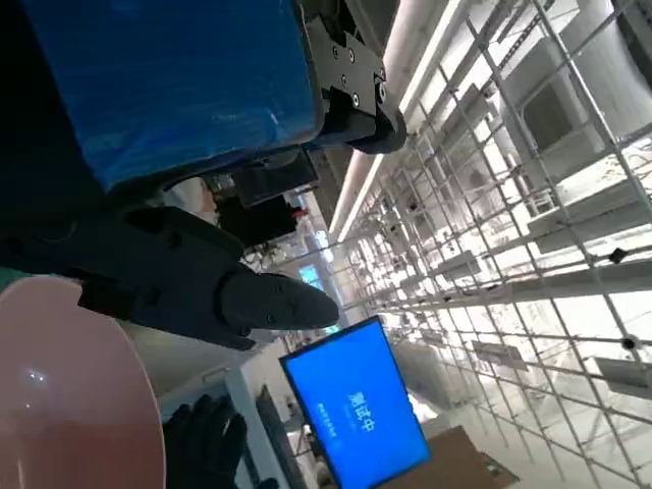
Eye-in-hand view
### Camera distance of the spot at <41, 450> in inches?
About 12.8 in.

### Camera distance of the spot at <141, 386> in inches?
About 14.2 in.

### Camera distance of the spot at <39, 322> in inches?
About 12.2 in.

